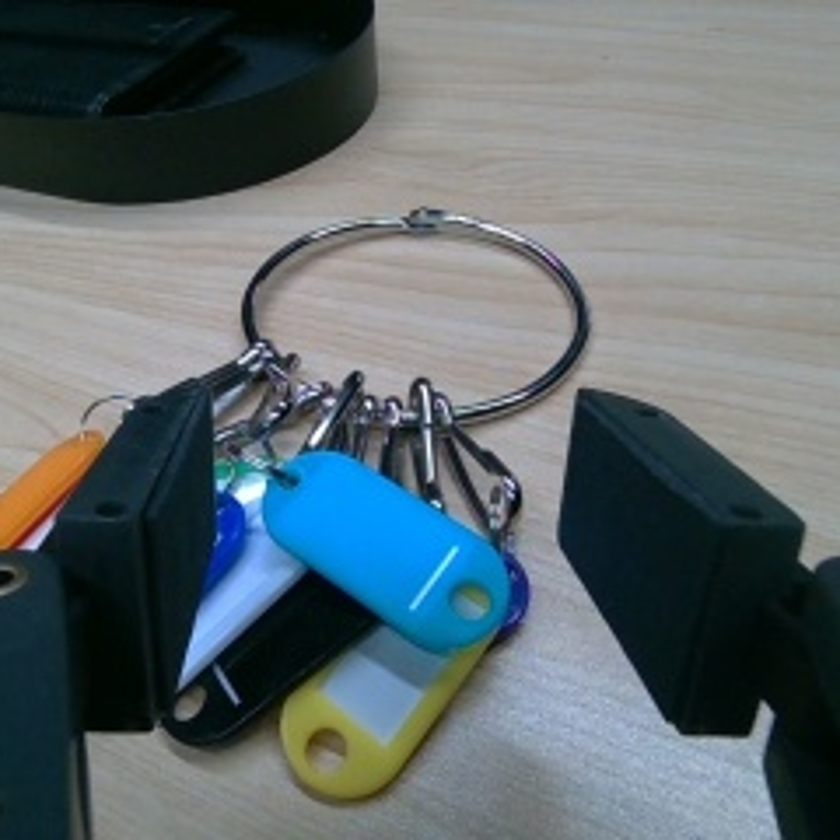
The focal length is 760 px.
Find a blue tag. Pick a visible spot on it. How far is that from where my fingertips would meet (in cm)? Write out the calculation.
Where the fingertips would meet: at (388, 464), depth ≈ 11.2 cm
Blue tag: at (369, 533), depth ≈ 13.1 cm
Ahead = object depth − fingertip depth = 13.1 − 11.2 = 1.9 cm
Right of the fingertips ≈ -0.2 cm
Down from the fingertips ≈ 1.3 cm
Total distance = √(ahead² + right² + down²) = √(1.9² + (-0.2)² + 1.3²) = 2.3 cm
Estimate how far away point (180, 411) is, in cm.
9.4
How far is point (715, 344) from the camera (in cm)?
18.5
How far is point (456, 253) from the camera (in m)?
0.220
